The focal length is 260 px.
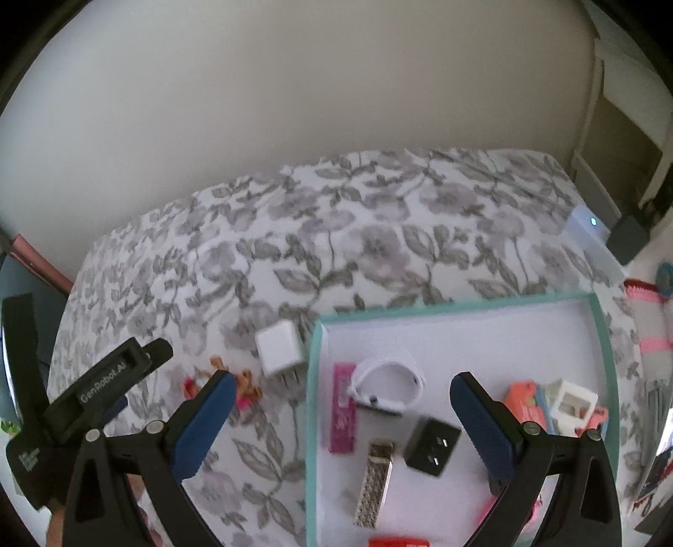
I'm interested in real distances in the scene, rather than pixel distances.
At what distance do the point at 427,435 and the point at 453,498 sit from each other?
9.1 centimetres

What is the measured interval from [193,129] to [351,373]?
499 mm

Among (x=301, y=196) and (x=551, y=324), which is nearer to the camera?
(x=551, y=324)

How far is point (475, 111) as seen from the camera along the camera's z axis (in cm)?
31.0

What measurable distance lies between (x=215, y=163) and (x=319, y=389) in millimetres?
470

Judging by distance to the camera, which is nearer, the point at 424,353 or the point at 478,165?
the point at 424,353

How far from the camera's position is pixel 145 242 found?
430mm

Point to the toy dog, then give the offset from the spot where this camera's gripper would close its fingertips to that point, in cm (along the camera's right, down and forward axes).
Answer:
(246,386), offset (-9.3, 5.1, 10.0)

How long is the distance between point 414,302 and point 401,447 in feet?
0.45

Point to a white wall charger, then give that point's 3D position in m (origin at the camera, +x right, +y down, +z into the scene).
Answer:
(279, 349), at (-0.057, 0.048, 0.230)

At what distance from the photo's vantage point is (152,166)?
410 millimetres

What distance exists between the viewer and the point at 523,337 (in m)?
0.20

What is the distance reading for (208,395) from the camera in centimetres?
8.1

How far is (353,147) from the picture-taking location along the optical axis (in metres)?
0.40

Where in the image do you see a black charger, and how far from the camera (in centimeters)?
(430, 441), 14.3 centimeters

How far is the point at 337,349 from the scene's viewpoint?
242 mm

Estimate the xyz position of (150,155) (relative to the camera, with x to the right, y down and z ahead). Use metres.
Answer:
(-0.415, -0.308, 0.386)

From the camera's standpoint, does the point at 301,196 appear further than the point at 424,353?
Yes

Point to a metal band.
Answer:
[374,475]

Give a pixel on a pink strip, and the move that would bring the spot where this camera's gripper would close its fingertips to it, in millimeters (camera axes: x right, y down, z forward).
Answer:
[343, 408], offset (1, 58, 77)

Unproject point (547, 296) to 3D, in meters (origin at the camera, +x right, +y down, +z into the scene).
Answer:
(0.195, 0.000, 0.188)

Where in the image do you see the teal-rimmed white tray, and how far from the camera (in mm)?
[313, 420], 197 mm

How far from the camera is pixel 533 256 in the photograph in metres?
0.24
